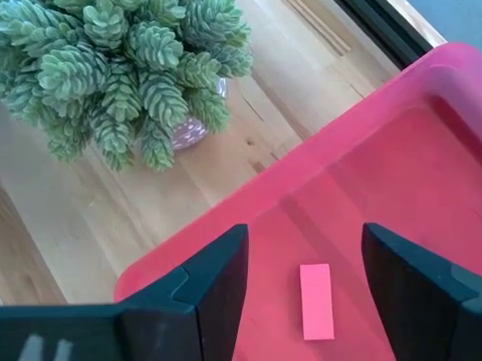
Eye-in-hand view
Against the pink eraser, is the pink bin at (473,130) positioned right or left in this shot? right
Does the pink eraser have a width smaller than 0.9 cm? no
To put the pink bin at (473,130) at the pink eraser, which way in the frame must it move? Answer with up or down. down
